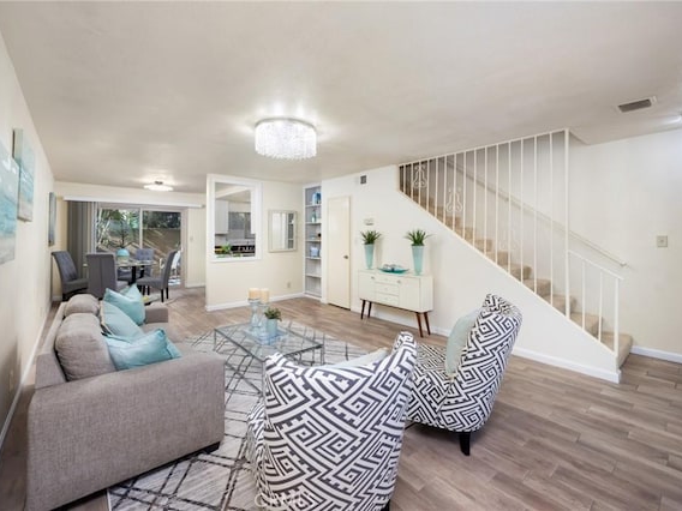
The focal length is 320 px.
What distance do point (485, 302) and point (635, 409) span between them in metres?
1.49

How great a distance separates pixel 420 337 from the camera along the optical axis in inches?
165

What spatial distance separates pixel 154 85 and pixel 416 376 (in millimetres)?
2718

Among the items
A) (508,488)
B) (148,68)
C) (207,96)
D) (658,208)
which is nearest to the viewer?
(508,488)

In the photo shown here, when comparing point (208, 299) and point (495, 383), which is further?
point (208, 299)

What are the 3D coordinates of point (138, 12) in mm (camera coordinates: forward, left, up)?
(1575, 996, 1195)

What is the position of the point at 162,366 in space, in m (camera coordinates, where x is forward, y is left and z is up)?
(1.78, 0.99, -0.62)

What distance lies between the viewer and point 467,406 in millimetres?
1888

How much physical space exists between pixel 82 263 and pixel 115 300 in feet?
17.6

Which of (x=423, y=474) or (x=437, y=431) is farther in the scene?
(x=437, y=431)

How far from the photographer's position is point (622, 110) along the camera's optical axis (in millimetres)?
2808

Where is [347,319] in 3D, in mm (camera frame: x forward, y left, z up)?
(5054, -102, -1015)

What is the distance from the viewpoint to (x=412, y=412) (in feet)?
6.69

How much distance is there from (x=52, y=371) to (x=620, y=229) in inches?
202

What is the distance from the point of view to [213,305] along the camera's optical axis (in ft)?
18.5

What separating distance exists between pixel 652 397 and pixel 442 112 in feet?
9.73

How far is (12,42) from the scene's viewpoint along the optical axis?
5.94 feet

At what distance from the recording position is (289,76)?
2.17 m

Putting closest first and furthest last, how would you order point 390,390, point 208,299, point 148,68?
point 390,390
point 148,68
point 208,299

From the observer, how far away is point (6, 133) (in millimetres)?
2023

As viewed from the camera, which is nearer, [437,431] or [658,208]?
[437,431]

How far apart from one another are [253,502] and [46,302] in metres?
5.43

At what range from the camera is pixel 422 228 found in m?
4.56
